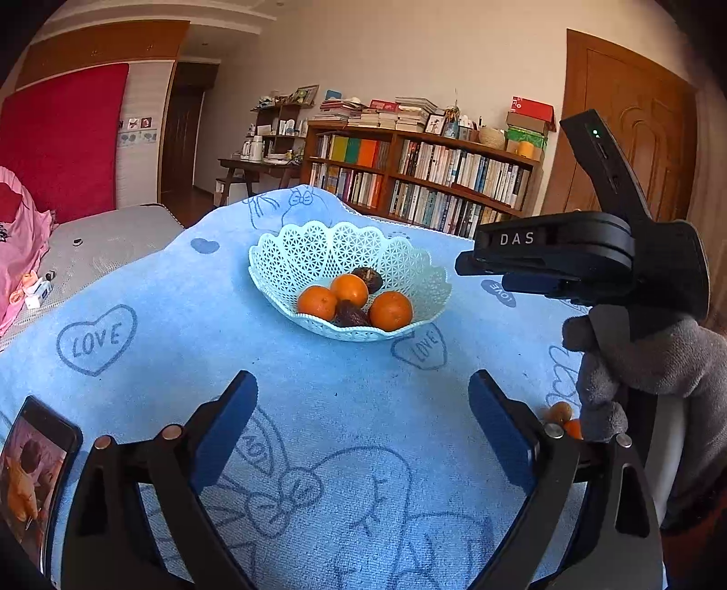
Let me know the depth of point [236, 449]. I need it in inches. 5.7 inches
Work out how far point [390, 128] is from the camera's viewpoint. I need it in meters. 1.414 meters
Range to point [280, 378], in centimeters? 20.9 centimeters
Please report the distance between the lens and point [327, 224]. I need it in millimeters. 484 millimeters
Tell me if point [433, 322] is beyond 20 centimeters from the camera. yes
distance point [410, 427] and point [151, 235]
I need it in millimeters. 1708 millimeters
